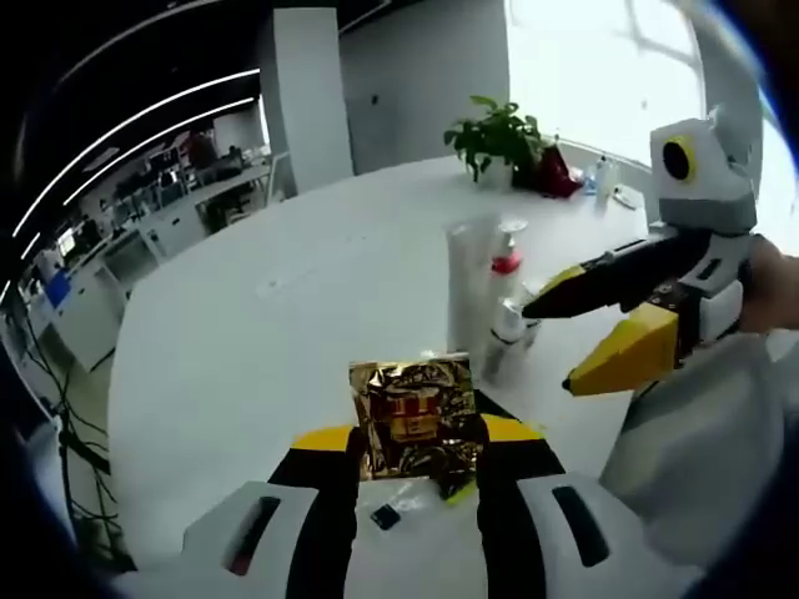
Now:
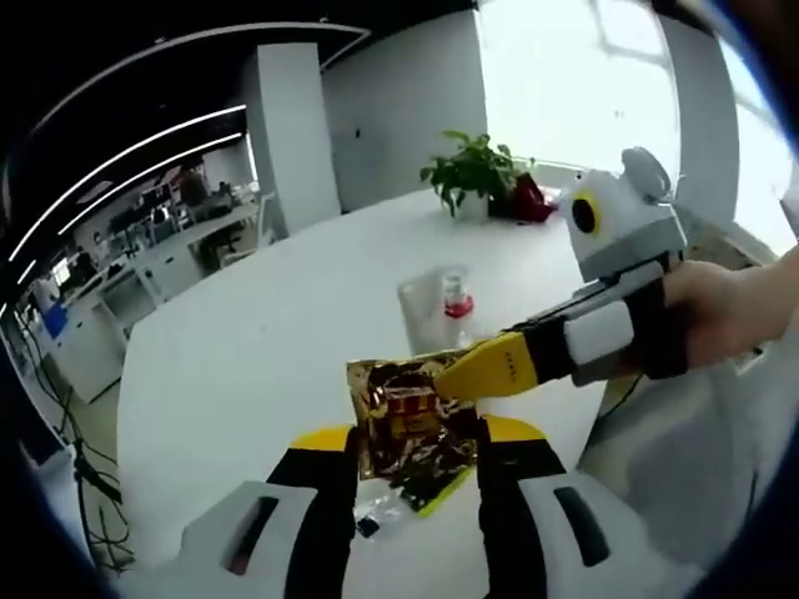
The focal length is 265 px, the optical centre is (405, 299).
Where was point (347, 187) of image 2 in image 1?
[362, 153]
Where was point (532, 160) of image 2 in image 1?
[556, 137]
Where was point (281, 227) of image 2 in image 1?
[292, 189]
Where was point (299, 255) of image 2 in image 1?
[311, 212]
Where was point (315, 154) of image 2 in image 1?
[330, 118]
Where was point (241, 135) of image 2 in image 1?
[254, 99]
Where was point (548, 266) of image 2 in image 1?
[576, 240]
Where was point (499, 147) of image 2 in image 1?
[527, 118]
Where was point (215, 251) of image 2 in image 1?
[223, 213]
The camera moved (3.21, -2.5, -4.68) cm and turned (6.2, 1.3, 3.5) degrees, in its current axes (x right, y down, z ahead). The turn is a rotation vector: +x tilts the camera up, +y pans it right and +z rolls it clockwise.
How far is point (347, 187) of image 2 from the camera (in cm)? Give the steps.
Same point in image 1: (362, 153)
Lens distortion: too large to triangulate
Estimated depth ≈ 346.6 cm
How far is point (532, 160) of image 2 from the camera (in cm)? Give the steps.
Same point in image 1: (556, 137)
Lens distortion: too large to triangulate
Estimated depth ≈ 126.5 cm
